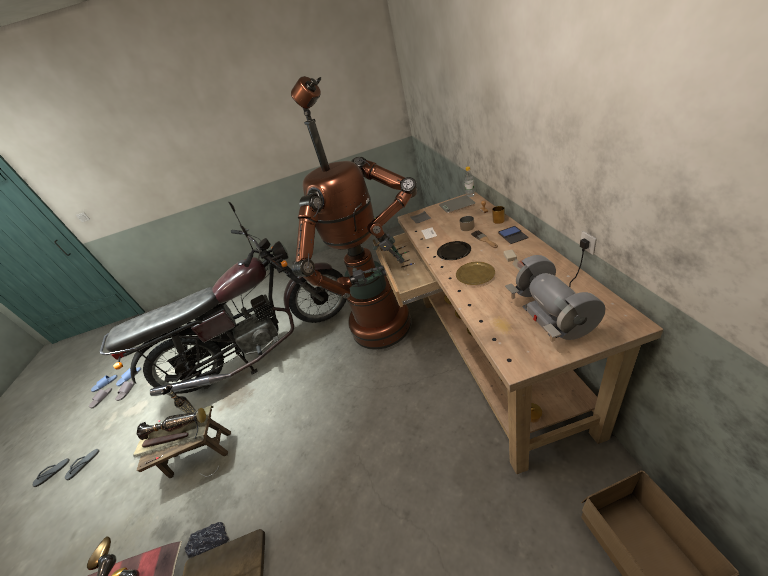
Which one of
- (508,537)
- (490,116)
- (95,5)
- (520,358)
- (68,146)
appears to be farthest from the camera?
(68,146)

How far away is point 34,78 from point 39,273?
77.09 inches

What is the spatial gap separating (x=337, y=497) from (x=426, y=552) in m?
0.561

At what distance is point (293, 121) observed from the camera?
3.357m

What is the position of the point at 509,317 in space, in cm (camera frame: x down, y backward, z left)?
(13.0, -146.8, -55.3)

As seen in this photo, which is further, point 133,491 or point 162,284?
point 162,284

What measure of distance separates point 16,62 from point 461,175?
369.6 centimetres

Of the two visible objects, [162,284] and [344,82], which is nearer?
[344,82]

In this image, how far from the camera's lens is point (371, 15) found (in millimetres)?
3027

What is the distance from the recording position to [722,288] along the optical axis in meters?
0.989

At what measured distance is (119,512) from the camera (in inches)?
84.91

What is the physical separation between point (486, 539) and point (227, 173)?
3.723 meters

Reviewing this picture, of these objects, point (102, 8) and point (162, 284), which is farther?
point (162, 284)

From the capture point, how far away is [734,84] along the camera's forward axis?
2.628 ft

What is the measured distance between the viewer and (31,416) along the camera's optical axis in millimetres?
3114

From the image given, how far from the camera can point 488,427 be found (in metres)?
2.003

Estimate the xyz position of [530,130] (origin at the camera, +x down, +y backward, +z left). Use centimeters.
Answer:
(-76.6, -162.1, -71.3)

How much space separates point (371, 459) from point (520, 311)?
128.2 cm

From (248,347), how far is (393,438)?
142.1cm

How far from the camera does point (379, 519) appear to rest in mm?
1767

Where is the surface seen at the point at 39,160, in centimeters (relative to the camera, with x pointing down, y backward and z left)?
(-117.4, -306.9, 317.2)

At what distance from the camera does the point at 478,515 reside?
1.675 meters

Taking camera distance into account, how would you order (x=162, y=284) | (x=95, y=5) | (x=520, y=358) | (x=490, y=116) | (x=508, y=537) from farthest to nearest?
(x=162, y=284) → (x=95, y=5) → (x=490, y=116) → (x=508, y=537) → (x=520, y=358)
